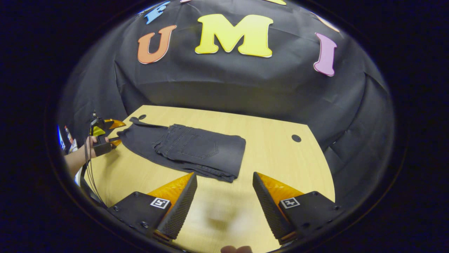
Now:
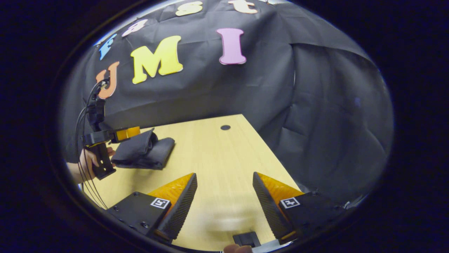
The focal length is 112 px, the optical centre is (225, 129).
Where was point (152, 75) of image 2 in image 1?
[227, 49]
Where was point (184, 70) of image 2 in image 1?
[272, 58]
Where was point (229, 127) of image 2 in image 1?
[300, 139]
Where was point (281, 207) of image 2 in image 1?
on the gripper
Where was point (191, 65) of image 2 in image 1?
[282, 56]
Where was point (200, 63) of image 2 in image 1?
[293, 58]
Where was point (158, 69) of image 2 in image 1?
[238, 45]
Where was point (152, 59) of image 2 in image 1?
[231, 32]
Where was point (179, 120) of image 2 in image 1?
[243, 112]
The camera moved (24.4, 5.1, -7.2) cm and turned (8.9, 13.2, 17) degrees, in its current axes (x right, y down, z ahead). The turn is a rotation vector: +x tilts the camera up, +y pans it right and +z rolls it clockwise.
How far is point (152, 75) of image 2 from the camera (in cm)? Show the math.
In image 1: (227, 49)
Lens distortion: too large to triangulate
Depth by eye ≈ 49.5 cm
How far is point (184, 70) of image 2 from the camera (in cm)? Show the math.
In image 1: (272, 58)
Lens distortion: too large to triangulate
Depth by eye ≈ 52.4 cm
